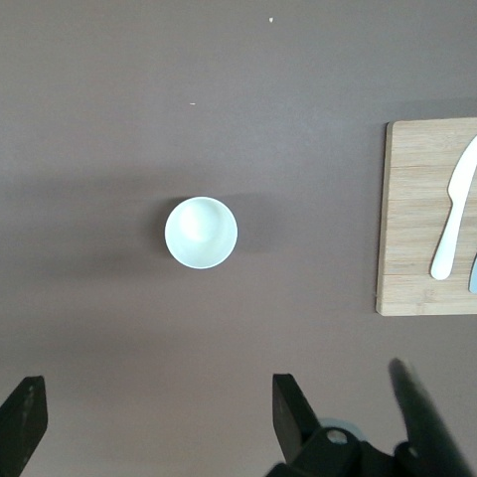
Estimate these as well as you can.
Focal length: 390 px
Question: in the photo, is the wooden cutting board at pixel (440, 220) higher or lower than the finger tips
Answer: higher

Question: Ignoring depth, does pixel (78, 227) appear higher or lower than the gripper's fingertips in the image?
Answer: higher

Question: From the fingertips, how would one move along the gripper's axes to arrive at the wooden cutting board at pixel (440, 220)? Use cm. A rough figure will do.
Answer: right by 32, then up by 5, then forward by 30

